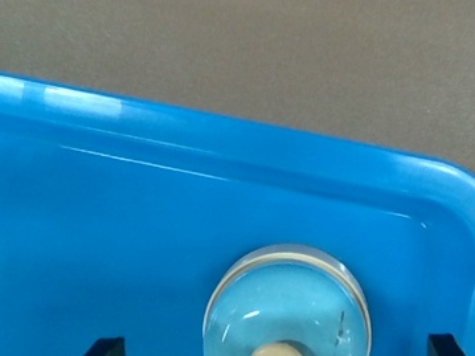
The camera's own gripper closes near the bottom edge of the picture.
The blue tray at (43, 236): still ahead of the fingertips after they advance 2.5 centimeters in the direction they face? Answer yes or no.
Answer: Yes.
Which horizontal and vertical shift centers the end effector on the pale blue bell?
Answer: 0.4 centimeters to the right and 0.2 centimeters up to line up with the pale blue bell.
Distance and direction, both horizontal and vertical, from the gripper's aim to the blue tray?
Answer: You'd go 9.8 centimeters to the left and 2.3 centimeters up.
